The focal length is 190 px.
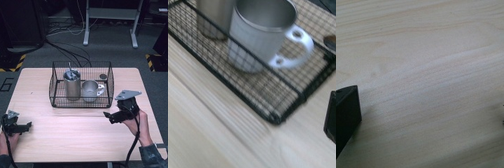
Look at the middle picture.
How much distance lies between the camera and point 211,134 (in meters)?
0.270

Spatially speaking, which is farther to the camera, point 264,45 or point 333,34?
point 333,34

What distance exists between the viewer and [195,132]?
10.49 inches

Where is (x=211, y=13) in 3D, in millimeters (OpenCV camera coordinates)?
(-66, -114, 306)

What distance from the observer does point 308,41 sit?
28.2 cm

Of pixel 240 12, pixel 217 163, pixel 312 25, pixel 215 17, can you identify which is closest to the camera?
pixel 217 163

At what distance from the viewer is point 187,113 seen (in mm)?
277

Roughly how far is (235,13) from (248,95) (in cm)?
12.7

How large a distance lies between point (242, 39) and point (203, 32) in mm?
116

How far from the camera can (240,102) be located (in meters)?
0.308

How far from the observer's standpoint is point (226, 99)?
0.305m

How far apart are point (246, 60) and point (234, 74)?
43 millimetres

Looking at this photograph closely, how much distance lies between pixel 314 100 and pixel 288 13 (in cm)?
14.8

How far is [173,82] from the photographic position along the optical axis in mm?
298

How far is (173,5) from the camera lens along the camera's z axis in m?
0.386

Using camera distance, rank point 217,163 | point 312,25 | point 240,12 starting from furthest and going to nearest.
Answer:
point 312,25 > point 240,12 > point 217,163

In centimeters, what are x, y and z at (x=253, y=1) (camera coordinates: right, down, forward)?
(0.2, -12.3, 29.1)

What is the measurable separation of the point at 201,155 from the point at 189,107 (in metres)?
0.073

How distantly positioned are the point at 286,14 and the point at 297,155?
20.1 centimetres

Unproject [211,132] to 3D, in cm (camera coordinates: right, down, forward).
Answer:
(-5.9, 6.9, 27.2)

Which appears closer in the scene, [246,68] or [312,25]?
[246,68]

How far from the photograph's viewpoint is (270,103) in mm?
318
